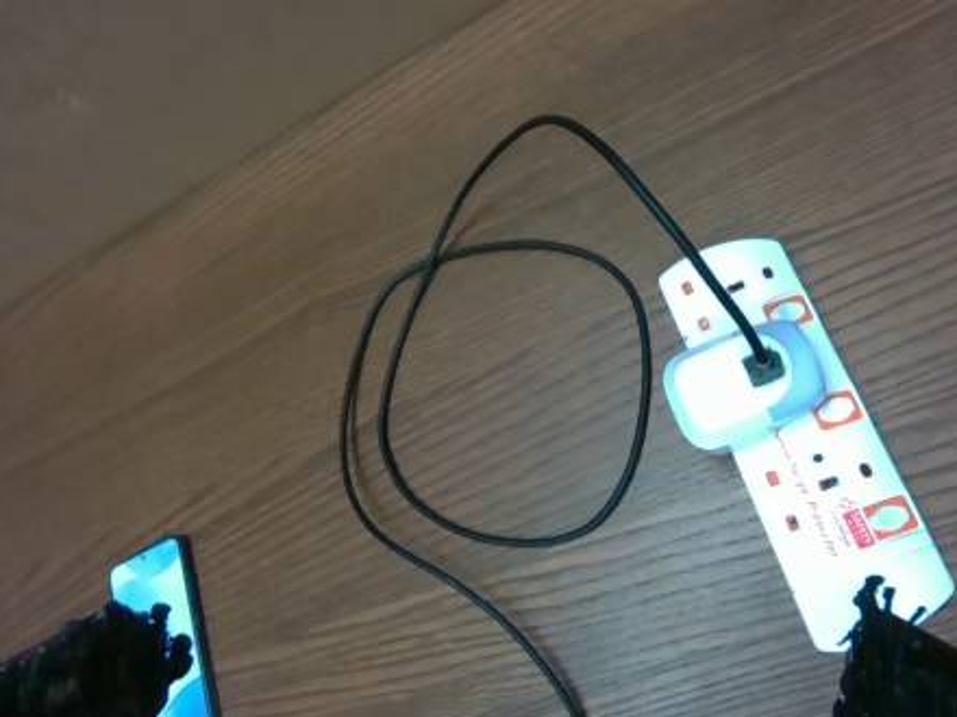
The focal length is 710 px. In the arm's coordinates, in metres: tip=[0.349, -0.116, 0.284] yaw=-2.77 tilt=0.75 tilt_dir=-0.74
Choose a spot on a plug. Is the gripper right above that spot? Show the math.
Plug: at (738, 398)
Spot straight below the gripper: (729, 577)
Error right in the image ≈ 0.014 m
Error up in the image ≈ 0.082 m
Image right, in the arm's axes = (cos(yaw), sin(yaw)) = (cos(-2.77), sin(-2.77)) = (-0.932, -0.363)
Image up, in the arm's axes = (-sin(yaw), cos(yaw)) = (0.363, -0.932)
Move = error right × image right + error up × image up = 0.014 × (-0.932, -0.363) + 0.082 × (0.363, -0.932) = (0.017, -0.082) m
New position = tip + move = (0.349, -0.116) + (0.017, -0.082) = (0.366, -0.198) m
Length of the move = √(0.017² + (-0.082)²) = 0.084 m
Lined up (within 0.02 m)? 0.084 ≥ 0.02, so no
